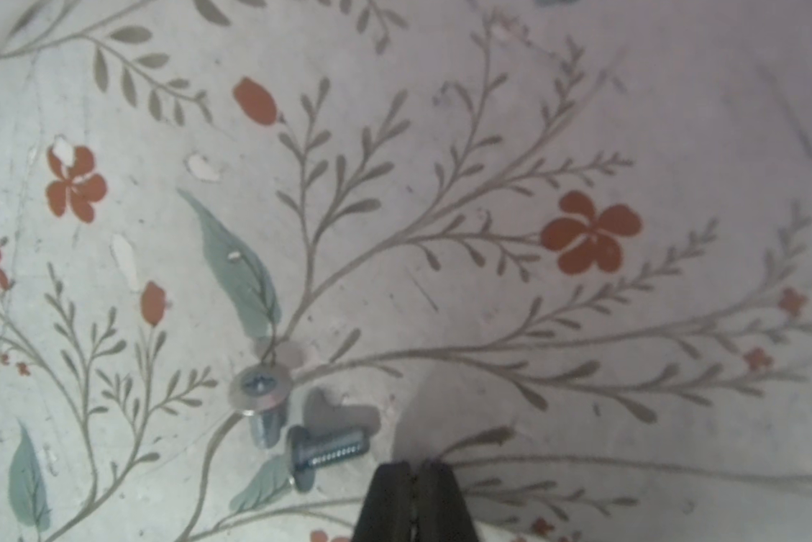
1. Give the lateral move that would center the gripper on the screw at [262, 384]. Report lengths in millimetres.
left by 33 mm
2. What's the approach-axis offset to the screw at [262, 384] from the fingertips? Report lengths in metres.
about 0.014 m
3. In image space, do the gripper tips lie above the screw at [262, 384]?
no
